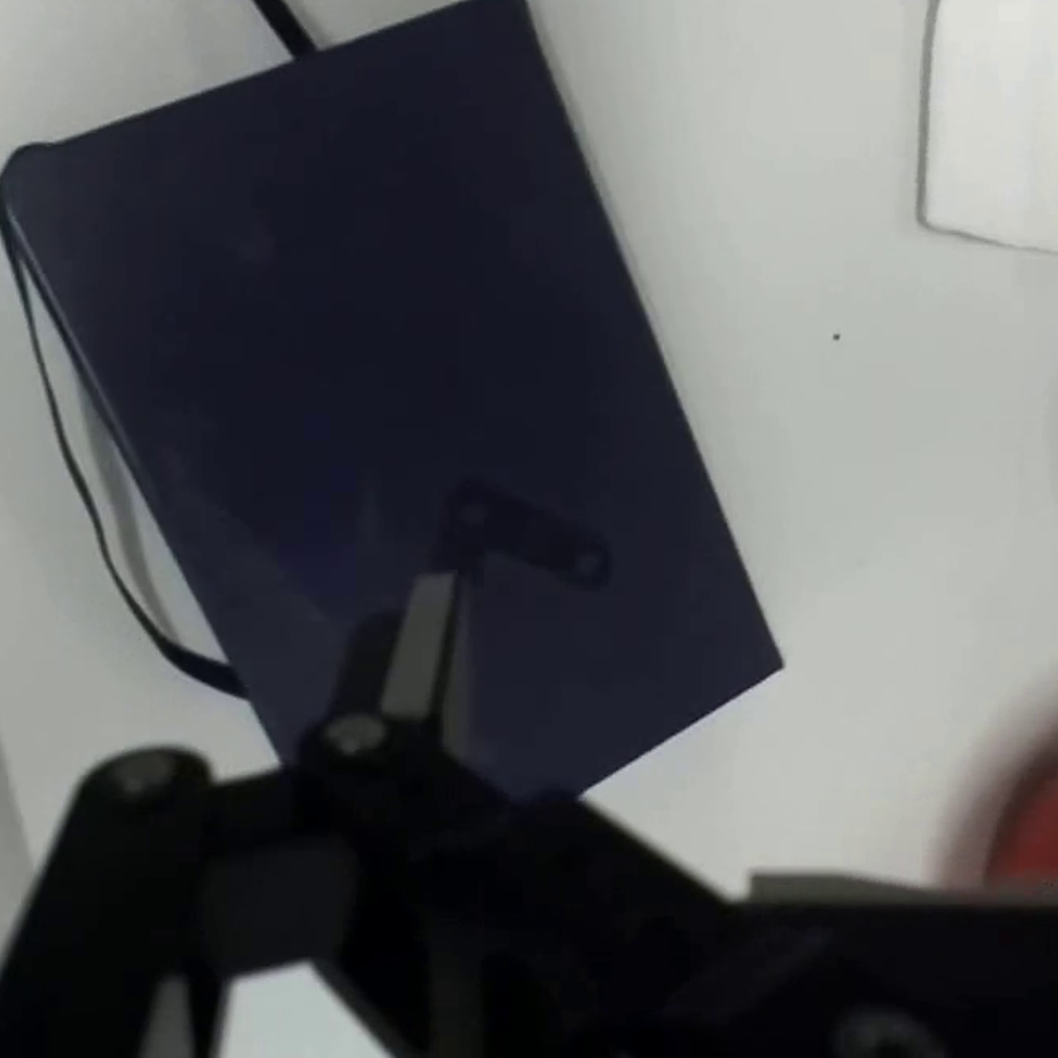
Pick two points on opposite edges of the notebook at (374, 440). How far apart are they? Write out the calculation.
Physical size ≈ 14.0 cm
Edges: (158, 524), (652, 334)
Size in pixels = sqrt((652 - 158)^2 + (524 - 334)^2) = 529 px
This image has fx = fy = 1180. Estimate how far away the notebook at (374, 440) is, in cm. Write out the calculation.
Distance from the camera = focal length * physical size / size in pixels = 1180 * 14.0 / 529 = 31.2 cm
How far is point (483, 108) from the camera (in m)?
0.308
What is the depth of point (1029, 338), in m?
0.411
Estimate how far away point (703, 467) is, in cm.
34.2
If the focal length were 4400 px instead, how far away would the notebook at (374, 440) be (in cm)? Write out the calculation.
Distance from the camera = focal length * physical size / size in pixels = 4400 * 14.0 / 529 = 116.4 cm
